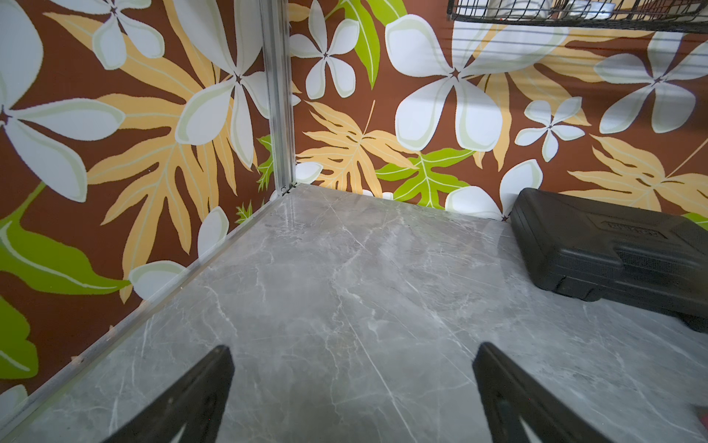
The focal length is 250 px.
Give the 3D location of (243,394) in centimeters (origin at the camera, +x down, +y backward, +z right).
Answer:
(13.5, -20.4, -9.0)

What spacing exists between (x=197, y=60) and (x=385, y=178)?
36.4 cm

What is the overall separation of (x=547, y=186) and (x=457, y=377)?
1.294 ft

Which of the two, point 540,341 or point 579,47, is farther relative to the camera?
point 579,47

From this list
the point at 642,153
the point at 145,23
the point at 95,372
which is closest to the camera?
the point at 95,372

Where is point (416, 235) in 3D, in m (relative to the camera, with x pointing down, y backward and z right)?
(0.026, -0.409, 0.106)

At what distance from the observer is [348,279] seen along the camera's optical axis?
0.318m

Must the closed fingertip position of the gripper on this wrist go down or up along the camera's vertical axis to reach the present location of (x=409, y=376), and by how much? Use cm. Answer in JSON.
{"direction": "down", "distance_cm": 8.3}

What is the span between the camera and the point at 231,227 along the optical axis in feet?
1.486

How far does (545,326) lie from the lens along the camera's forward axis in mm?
277

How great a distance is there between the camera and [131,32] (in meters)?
0.247

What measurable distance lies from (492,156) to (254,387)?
48.3 centimetres

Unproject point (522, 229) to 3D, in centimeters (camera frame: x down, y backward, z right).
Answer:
(1.5, -38.7, 26.6)

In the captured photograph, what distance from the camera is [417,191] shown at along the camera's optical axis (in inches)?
20.72

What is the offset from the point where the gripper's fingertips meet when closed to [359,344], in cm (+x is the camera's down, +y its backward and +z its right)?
(6.6, -15.1, 0.7)

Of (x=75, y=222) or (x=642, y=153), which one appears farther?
(x=642, y=153)

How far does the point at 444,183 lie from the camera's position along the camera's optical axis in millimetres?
502

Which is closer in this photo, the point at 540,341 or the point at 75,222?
the point at 75,222

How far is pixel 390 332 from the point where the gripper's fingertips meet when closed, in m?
0.179

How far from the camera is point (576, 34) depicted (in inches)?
13.96

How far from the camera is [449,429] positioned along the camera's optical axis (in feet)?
0.633

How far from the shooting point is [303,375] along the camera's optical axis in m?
0.219

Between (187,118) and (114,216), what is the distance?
0.140m

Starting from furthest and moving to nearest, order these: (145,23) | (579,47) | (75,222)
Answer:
(579,47) → (145,23) → (75,222)

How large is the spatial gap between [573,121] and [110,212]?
0.642 metres

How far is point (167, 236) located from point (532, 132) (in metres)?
0.583

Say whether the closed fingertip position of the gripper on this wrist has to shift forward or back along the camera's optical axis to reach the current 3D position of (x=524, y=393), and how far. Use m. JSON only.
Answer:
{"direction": "back", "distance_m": 0.026}
